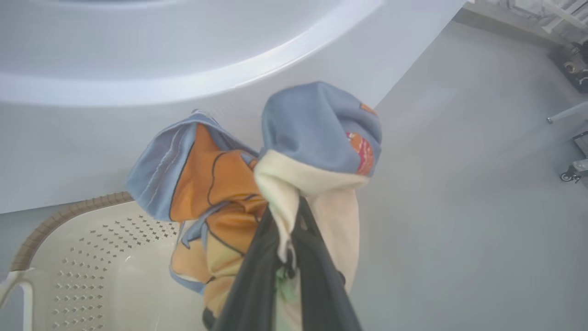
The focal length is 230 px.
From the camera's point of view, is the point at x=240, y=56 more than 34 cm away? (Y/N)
N

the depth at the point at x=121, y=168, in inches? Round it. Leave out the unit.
10

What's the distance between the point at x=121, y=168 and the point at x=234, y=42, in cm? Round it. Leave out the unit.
20

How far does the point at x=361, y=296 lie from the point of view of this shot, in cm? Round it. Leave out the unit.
39

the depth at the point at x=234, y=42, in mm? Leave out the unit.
186

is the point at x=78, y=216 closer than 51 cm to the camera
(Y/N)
Y

